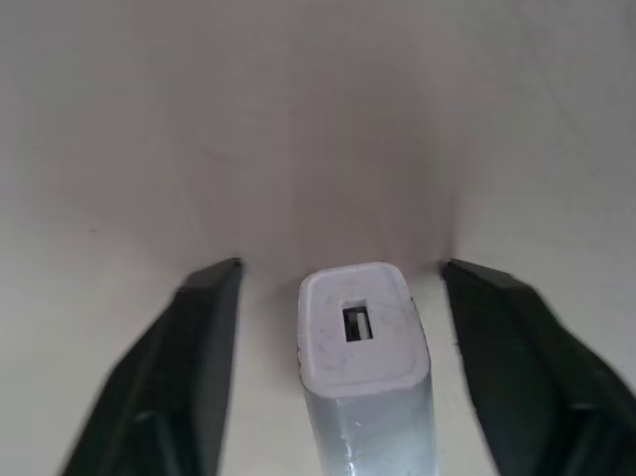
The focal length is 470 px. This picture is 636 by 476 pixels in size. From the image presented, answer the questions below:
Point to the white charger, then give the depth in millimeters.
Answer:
(361,332), 90 millimeters

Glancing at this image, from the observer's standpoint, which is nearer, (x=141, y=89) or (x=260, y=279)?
(x=141, y=89)

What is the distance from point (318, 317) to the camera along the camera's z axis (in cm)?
9.2

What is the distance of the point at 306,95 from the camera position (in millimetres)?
87

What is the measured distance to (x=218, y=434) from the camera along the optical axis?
8.8 cm

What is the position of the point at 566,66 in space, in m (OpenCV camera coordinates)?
(0.046, -0.032, 0.088)

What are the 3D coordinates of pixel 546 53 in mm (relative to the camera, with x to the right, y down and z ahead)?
(41, -34, 86)

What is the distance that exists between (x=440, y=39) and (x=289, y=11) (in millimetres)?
27

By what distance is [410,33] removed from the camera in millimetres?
83

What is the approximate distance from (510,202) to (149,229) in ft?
0.25

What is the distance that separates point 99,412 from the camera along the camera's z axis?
6.5 cm

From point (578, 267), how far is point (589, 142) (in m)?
0.03

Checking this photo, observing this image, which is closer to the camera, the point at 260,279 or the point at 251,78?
the point at 251,78

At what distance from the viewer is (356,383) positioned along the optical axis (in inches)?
3.25

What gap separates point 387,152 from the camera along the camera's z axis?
9.3 cm

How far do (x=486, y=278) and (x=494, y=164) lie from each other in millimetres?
23

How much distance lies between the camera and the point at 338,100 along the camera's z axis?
0.287 ft
